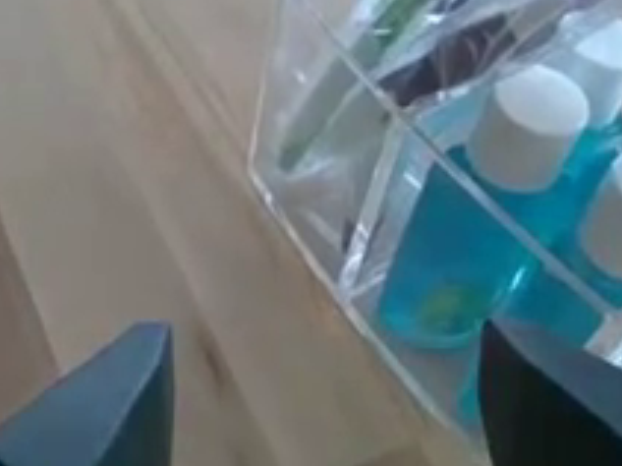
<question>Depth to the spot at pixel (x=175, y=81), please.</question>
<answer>34 cm.</answer>
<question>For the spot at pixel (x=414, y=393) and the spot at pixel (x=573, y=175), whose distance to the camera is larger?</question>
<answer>The spot at pixel (x=414, y=393).</answer>
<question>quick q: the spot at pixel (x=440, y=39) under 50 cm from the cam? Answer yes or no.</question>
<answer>Yes.</answer>
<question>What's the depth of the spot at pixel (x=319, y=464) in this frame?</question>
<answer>25 cm.</answer>
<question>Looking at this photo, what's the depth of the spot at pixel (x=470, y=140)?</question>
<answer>22 cm.</answer>
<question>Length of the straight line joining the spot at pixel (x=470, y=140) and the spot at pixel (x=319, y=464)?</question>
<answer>9 cm.</answer>
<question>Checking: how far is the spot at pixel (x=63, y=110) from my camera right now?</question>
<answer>32 cm.</answer>
